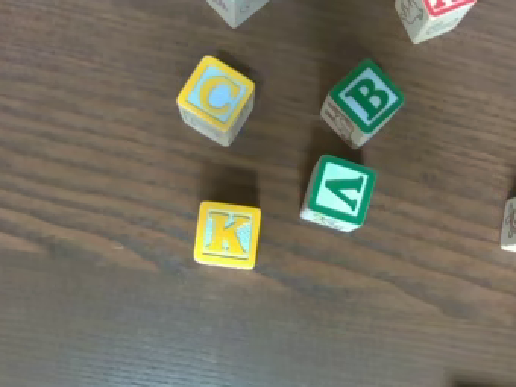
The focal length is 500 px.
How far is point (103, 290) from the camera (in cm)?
26.5
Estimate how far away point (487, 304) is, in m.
0.289
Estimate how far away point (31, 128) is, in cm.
26.4
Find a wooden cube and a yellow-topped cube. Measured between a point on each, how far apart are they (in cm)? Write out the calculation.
Wooden cube: at (366, 99), depth ~ 25.5 cm
Yellow-topped cube: at (228, 223), depth ~ 24.4 cm
Offset across the image ~ 9.6 cm
Depth offset = 25.5 - 24.4 = 1.1 cm
Distance = sqrt(offset across the image**2 + depth offset**2) = sqrt(9.6**2 + 1.1**2) = 9.7 cm
